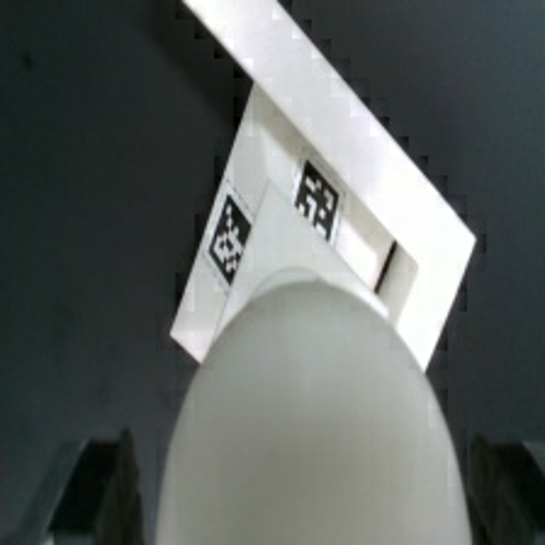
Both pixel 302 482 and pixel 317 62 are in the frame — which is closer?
pixel 302 482

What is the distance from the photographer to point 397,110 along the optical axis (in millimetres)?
203

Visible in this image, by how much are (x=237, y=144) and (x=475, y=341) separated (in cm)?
15.0

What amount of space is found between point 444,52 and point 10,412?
25.7 cm

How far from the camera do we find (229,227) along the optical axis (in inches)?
7.50

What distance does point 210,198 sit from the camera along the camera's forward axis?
0.665 feet

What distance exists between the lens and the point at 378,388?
6.2 cm

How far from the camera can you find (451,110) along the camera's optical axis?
20.5 cm

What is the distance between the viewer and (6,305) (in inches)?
8.01

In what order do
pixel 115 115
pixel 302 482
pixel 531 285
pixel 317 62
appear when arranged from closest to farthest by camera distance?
pixel 302 482, pixel 317 62, pixel 115 115, pixel 531 285

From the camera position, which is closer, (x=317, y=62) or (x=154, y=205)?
(x=317, y=62)

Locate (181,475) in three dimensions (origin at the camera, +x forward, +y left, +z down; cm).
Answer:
(7.4, 1.8, 2.3)

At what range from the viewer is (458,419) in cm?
22.9

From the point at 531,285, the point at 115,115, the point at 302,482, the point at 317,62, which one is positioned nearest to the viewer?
the point at 302,482

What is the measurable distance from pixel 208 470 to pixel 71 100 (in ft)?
0.539

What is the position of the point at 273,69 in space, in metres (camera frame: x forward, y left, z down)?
(0.167, 0.001, -0.049)

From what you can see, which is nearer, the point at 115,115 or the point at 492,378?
the point at 115,115

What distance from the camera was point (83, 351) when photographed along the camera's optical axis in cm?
20.9

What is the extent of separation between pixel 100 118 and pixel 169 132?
0.034 m

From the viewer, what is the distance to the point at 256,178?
0.612 feet

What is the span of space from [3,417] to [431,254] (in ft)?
0.760

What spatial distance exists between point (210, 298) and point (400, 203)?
0.316ft

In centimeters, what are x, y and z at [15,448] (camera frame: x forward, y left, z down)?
(21.4, 14.5, 5.7)
